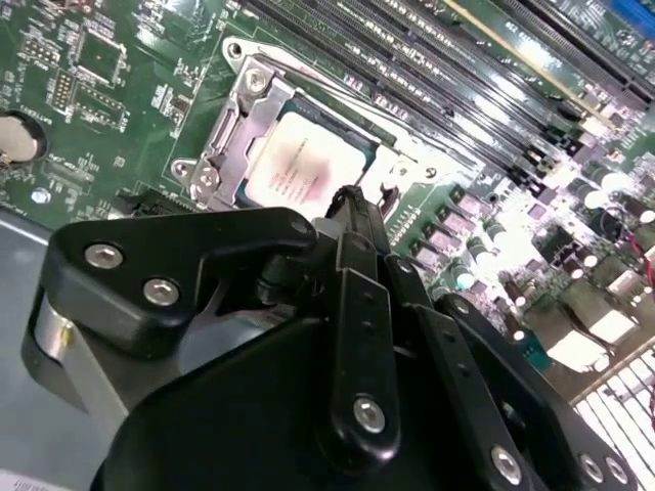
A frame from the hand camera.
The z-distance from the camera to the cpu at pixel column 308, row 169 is 171 millimeters.
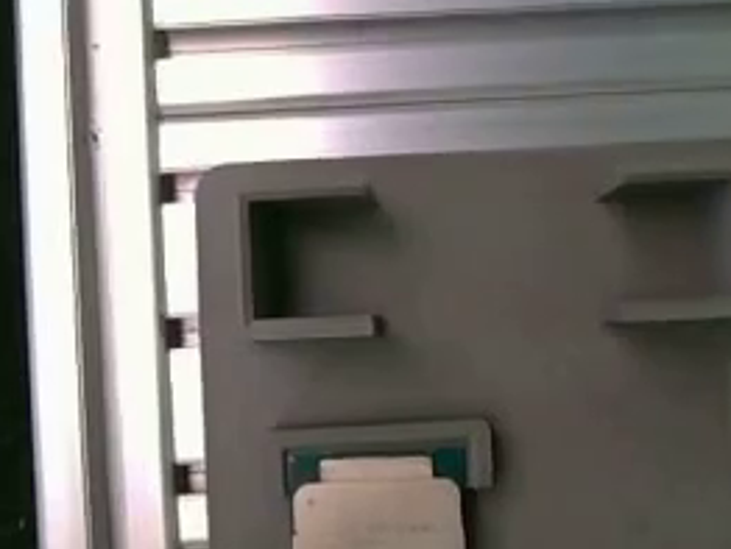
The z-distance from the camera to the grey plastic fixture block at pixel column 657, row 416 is 295 millimeters.
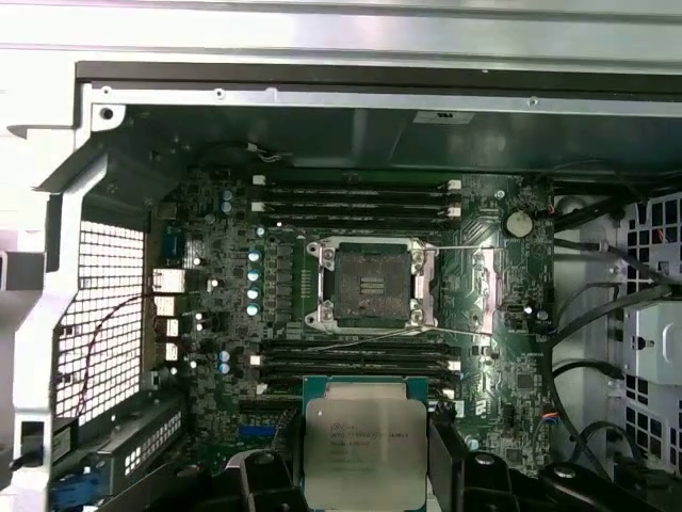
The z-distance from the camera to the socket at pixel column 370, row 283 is 330 millimeters.
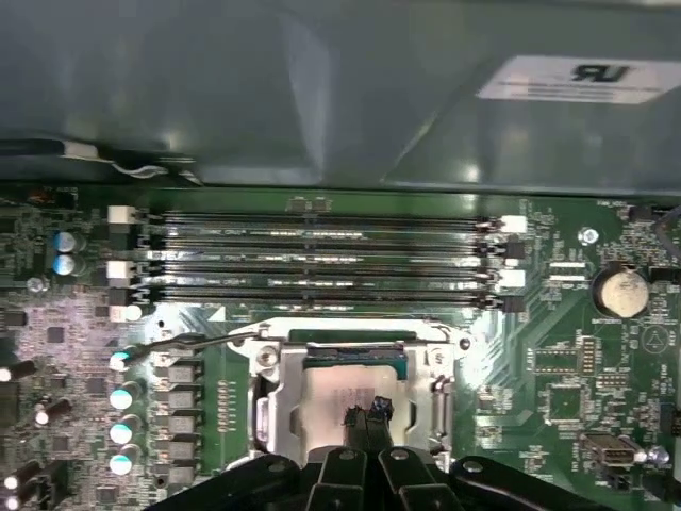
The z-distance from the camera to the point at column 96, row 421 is 175 millimeters.
